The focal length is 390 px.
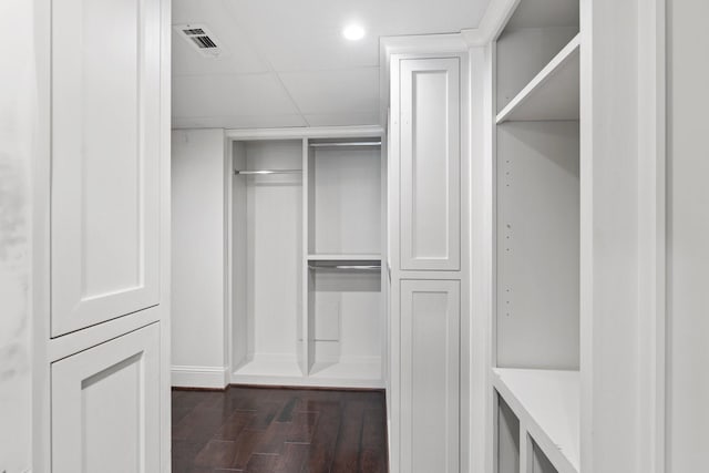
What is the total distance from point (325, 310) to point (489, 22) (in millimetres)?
2907

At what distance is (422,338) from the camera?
75.9 inches

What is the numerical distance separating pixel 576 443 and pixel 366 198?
2967mm

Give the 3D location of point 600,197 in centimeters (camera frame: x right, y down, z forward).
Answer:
(55, -9, 86)

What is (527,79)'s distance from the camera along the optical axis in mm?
1685

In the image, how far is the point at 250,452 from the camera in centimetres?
258

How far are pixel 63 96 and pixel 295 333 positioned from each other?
11.2ft

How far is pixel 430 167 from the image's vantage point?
1910 mm

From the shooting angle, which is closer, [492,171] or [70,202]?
[70,202]

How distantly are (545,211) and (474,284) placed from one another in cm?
45

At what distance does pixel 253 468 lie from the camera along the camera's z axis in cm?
241

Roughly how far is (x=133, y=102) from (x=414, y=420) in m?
1.78

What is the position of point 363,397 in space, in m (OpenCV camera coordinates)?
(0.08, 1.41, 3.43)

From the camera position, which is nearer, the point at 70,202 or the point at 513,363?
the point at 70,202

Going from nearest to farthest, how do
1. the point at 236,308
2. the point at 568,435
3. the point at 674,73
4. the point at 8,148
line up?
the point at 8,148 < the point at 674,73 < the point at 568,435 < the point at 236,308

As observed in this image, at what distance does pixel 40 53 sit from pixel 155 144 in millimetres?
381

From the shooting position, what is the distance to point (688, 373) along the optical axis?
744 millimetres

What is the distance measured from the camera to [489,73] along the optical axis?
1.74 m

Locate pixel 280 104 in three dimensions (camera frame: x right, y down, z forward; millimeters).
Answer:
(-540, -967, 2863)

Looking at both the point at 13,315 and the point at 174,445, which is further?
the point at 174,445

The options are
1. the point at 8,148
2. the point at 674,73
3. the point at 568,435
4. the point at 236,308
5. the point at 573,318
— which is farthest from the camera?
the point at 236,308

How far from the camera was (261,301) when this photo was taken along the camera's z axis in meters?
3.98

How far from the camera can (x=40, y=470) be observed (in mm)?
708
